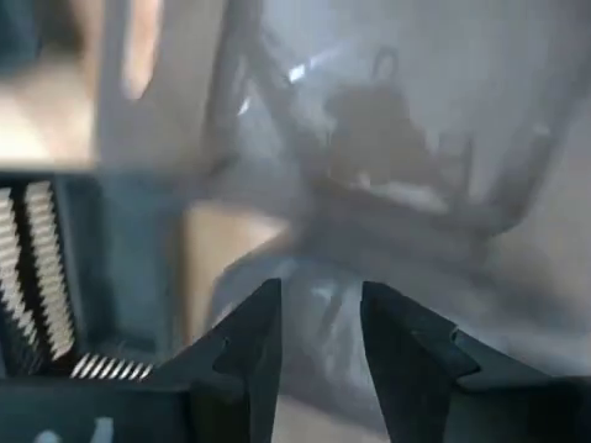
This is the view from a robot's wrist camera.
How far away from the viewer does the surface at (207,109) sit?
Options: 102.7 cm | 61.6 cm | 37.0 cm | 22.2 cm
22.2 cm
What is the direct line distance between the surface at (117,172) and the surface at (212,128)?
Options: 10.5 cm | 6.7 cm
6.7 cm
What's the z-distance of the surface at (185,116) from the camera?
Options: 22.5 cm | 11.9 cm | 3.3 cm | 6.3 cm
22.5 cm
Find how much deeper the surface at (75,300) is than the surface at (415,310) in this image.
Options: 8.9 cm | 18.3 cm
18.3 cm
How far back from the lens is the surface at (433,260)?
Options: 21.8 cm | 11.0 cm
21.8 cm
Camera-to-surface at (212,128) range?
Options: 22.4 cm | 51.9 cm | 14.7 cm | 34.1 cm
22.4 cm
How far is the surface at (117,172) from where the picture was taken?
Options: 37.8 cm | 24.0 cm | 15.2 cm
24.0 cm
